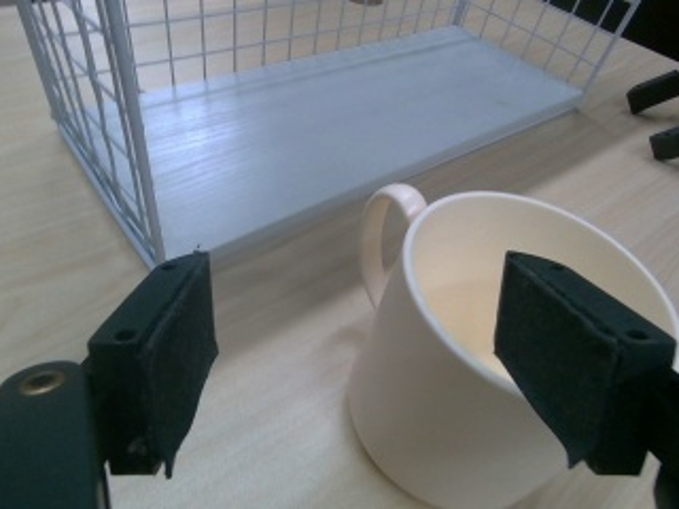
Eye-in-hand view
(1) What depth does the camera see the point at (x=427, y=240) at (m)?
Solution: around 0.169 meters
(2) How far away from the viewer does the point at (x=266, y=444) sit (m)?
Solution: around 0.184 meters
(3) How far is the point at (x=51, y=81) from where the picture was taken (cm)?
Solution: around 26.6 centimeters
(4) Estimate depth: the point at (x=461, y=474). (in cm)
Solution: around 15.0 centimeters
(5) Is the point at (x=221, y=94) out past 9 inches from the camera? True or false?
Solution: true
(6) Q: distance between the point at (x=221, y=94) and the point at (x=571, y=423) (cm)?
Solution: around 31.2 centimeters
